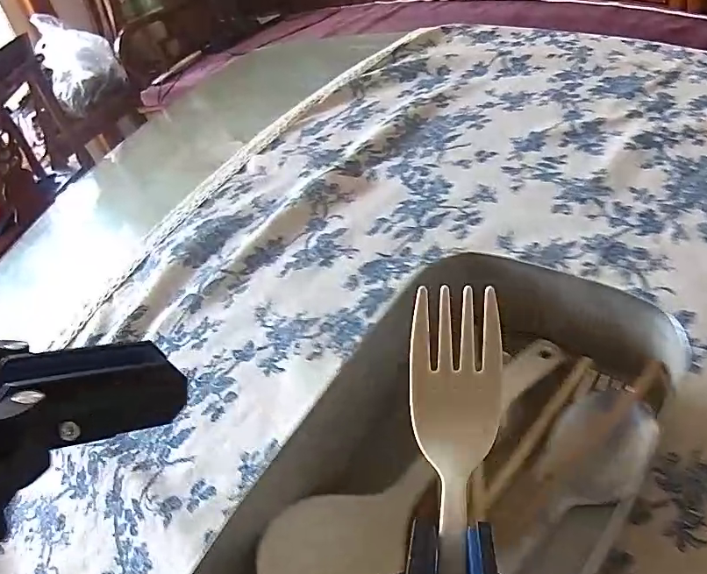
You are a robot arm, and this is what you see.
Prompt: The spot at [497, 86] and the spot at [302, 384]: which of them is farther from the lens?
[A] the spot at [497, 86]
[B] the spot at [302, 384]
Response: A

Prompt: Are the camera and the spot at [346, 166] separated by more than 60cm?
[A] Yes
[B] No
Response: B

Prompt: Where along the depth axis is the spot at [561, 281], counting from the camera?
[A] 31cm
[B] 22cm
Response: B

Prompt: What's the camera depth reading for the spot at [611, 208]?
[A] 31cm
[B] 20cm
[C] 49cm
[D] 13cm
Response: A

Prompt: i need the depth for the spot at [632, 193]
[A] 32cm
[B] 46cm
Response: A

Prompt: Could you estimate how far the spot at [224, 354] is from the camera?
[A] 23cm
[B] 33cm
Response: B

